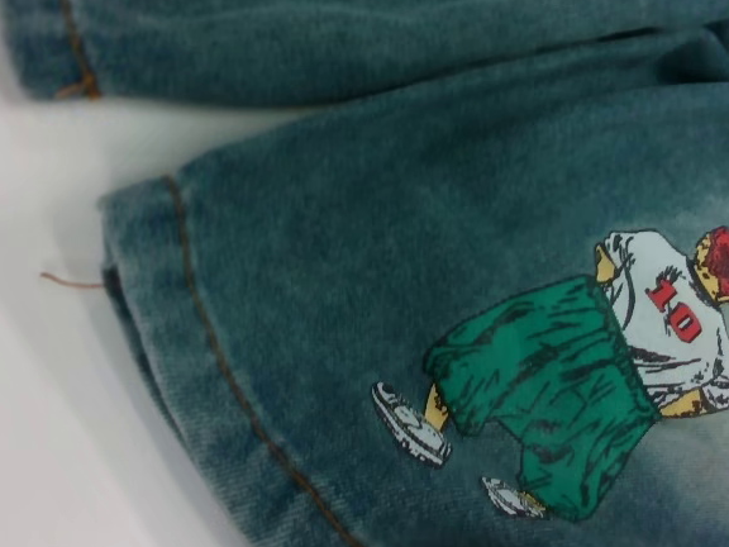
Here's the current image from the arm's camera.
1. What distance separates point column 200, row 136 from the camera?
Around 0.175 m.
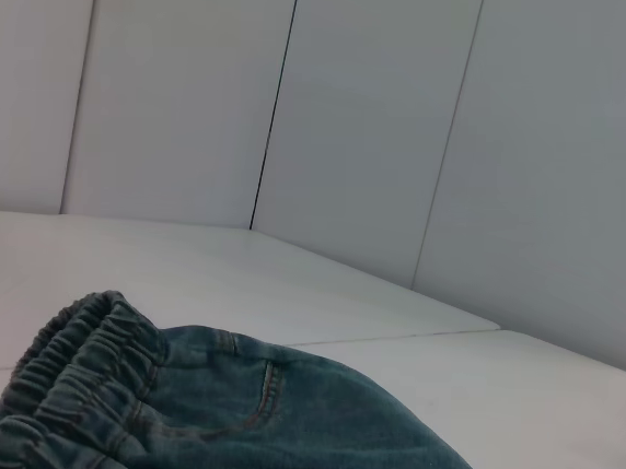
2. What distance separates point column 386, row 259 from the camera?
Around 1.131 m.
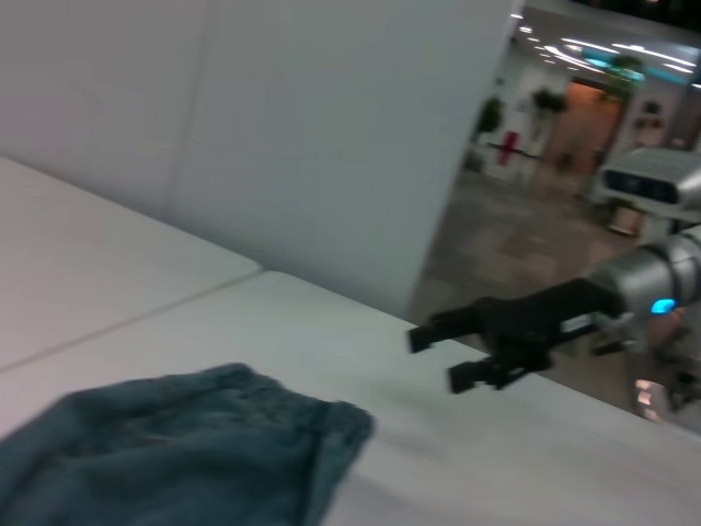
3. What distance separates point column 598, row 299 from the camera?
Around 0.528 m.
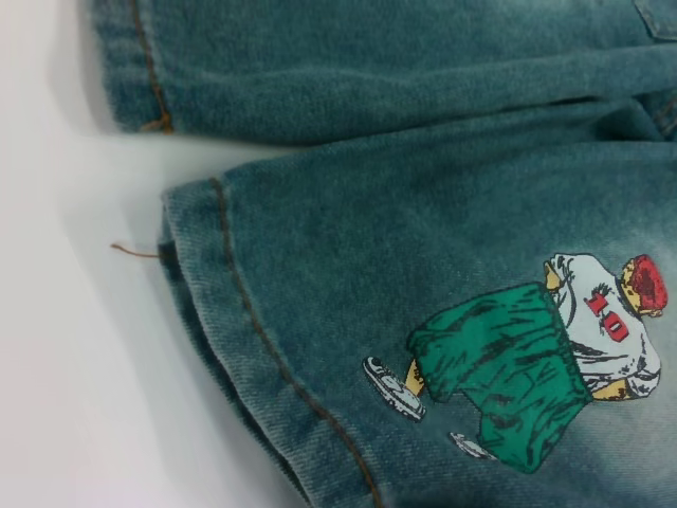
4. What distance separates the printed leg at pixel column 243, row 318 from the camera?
Around 0.166 m.
